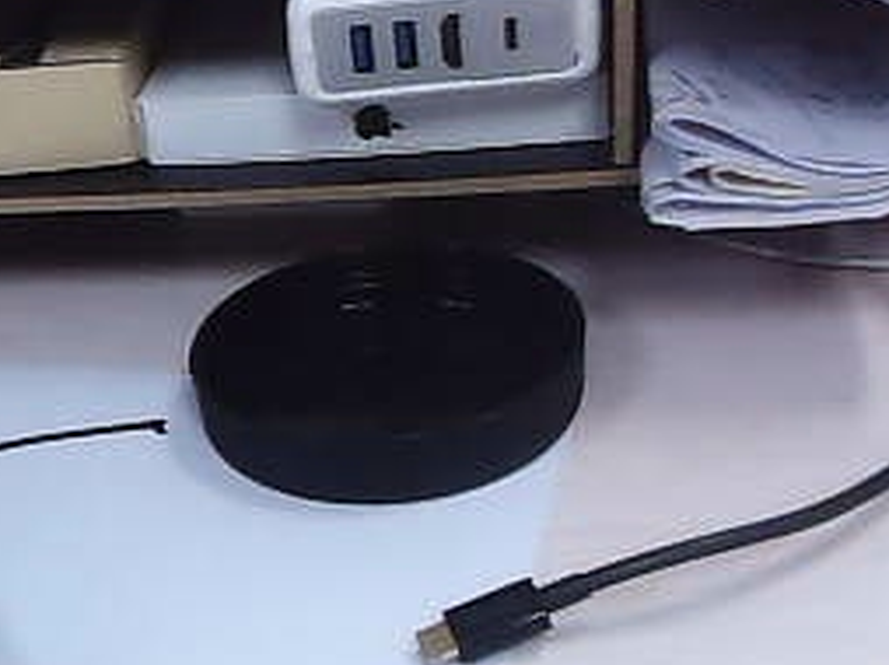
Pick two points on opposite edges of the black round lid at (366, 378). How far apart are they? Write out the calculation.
Actual span: about 9.3 cm
Edge pixels: (199, 392), (583, 361)
Apparent span = sqrt((583 - 199)^2 + (392 - 361)^2) = 385 px
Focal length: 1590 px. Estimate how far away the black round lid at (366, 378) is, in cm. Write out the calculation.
Depth = focal length * actual span / apparent span = 1590 * 9.3 / 385 = 38.4 cm
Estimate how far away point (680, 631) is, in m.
0.322
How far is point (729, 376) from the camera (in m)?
0.395
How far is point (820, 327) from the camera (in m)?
0.408
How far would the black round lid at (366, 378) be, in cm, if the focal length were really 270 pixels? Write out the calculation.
Depth = focal length * actual span / apparent span = 270 * 9.3 / 385 = 6.5 cm
